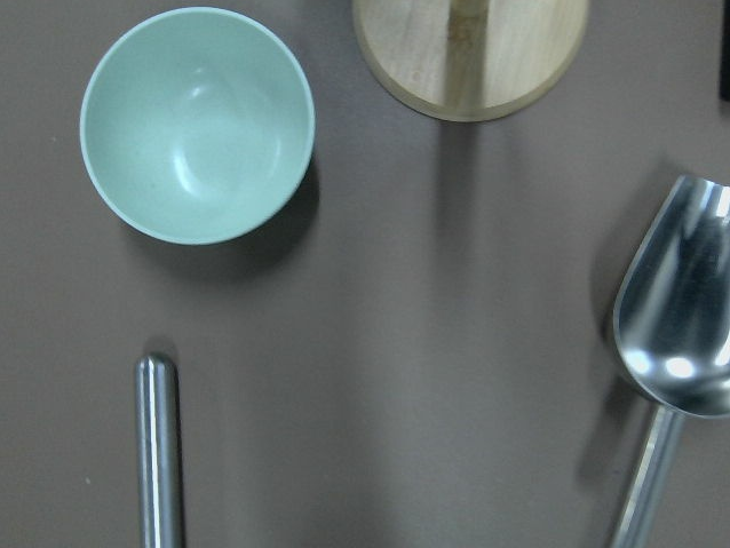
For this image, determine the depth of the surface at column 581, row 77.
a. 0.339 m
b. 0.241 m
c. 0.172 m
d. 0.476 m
a
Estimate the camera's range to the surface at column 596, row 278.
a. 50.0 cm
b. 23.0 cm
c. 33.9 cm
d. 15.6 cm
c
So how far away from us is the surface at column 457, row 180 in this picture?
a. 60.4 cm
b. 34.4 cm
b
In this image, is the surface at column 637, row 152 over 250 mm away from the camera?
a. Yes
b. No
a
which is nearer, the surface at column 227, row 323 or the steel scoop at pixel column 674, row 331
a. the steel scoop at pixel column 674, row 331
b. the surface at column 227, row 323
a
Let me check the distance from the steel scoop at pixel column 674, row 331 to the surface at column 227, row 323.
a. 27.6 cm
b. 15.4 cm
a
